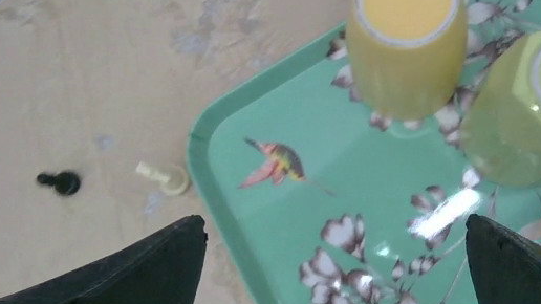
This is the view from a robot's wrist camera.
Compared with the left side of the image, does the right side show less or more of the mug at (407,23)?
more
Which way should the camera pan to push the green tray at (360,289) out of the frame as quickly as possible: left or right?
left
